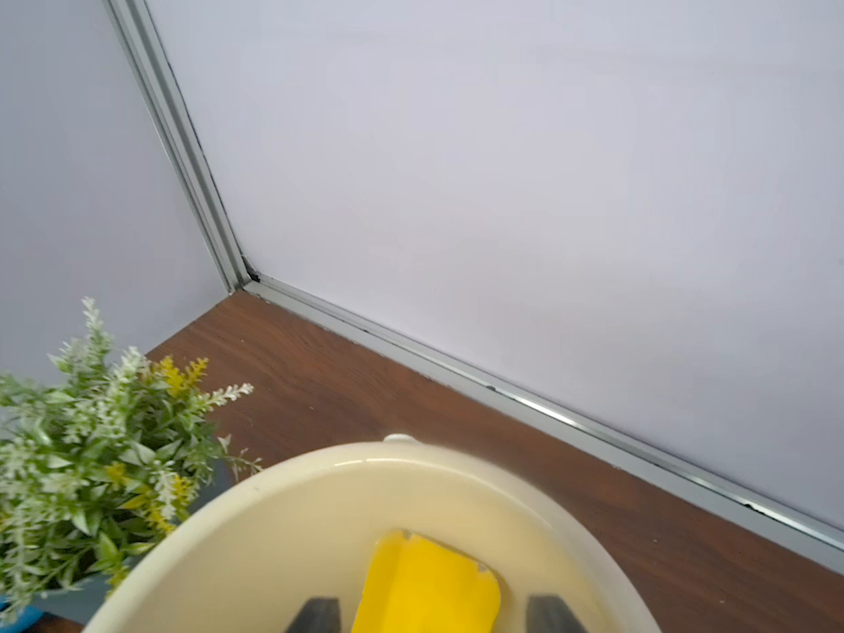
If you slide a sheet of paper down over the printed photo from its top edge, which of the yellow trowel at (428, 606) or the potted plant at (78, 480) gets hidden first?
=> the potted plant
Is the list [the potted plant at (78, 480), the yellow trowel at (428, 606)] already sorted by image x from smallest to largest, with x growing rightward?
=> yes
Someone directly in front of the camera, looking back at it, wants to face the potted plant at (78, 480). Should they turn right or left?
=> right
